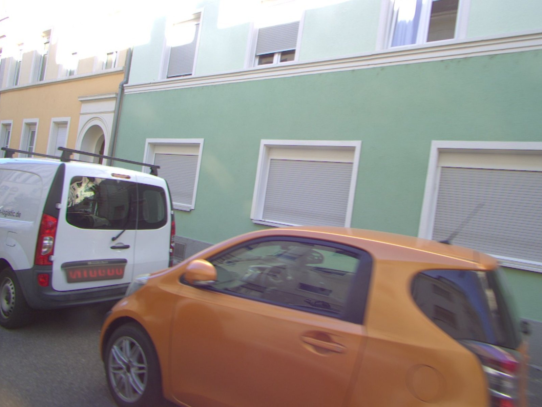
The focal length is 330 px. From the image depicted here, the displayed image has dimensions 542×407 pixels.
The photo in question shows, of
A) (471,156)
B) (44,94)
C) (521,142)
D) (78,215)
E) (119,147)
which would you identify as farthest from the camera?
(44,94)

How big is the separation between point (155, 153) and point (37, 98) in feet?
24.3

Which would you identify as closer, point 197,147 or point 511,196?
point 511,196

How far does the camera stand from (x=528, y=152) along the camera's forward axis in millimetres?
4448

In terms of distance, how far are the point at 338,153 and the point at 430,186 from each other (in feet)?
5.83

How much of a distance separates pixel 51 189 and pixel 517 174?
5.84m

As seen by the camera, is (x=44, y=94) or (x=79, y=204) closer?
(x=79, y=204)

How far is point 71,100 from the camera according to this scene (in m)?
11.8

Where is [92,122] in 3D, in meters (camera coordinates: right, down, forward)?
(-5.56, -2.42, 10.87)

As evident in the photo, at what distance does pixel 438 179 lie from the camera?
518 cm

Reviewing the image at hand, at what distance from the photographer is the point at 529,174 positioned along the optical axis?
4.52m

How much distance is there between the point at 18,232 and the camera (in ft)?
11.7

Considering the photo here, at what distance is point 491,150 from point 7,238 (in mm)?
6104

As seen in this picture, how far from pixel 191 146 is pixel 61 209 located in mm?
5138

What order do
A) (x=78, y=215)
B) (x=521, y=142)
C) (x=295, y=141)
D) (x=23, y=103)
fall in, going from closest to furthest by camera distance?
(x=78, y=215) → (x=521, y=142) → (x=295, y=141) → (x=23, y=103)

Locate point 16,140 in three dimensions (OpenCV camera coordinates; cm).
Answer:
(-1015, -239, 1407)

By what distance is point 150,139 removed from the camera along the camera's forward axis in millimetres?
9138

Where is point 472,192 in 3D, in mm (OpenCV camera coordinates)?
(3066, -159, 4903)

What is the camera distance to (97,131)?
11159 mm

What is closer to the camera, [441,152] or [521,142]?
[521,142]

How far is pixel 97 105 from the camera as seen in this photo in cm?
1077

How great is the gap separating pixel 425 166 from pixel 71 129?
11297 mm

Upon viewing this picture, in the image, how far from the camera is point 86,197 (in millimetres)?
3658
